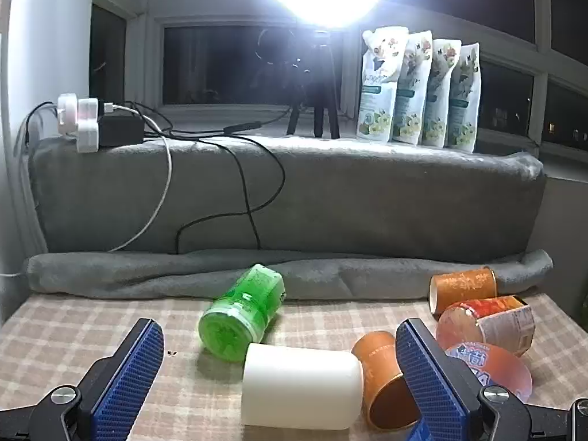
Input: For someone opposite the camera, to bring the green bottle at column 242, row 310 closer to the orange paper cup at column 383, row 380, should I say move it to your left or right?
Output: Left
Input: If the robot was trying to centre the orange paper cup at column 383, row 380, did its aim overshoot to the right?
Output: No
